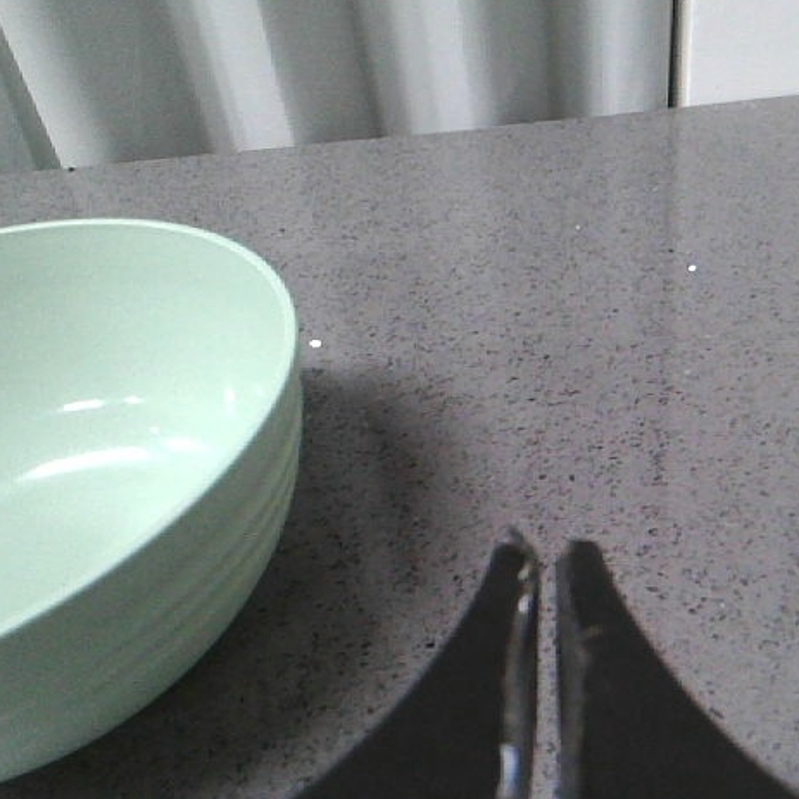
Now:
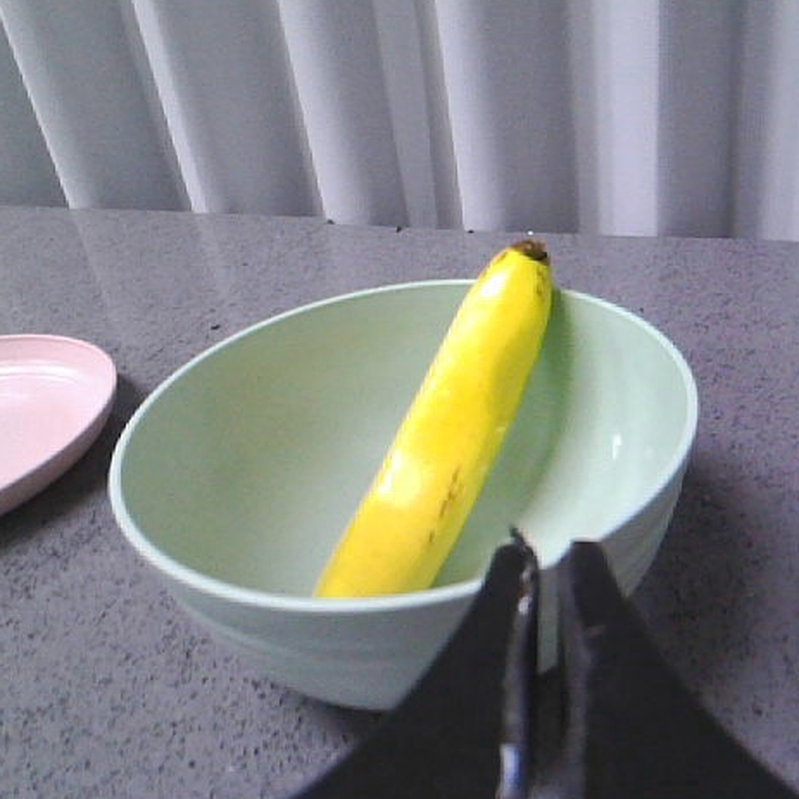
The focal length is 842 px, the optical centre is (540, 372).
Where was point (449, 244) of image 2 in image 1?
[45, 187]
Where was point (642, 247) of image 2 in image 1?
[278, 160]
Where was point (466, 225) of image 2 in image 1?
[65, 163]
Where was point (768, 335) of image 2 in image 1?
[420, 236]
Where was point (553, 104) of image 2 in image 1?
[134, 4]
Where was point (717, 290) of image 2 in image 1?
[363, 197]
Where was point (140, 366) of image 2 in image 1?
out of view
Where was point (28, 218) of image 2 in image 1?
out of view
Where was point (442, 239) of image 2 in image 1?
[37, 182]
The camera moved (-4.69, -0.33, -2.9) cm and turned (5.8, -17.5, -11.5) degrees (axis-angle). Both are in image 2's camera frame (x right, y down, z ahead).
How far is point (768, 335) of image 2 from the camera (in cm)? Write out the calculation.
In image 1: (420, 236)
Lens distortion: small
With the camera's turn undone = (420, 236) rotated by (-5.8, 17.5, 11.5) degrees = (699, 327)
Disparity in x = 699 - 768 = -69 px
Pixels from centre = 699 - 540 = 159 px
Depth = (focal length * move right - pixels from centre * move ahead) / disparity = (842 * (-4.69) - 159 * (-2.9)) / (-69) = (-3948.98 - (-461.1)) / (-69) = -3487.88 / (-69) = 50.5 cm
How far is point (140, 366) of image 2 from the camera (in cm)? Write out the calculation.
In image 1: out of view, so can't triangulate
Depth by eye: about 52.9 cm
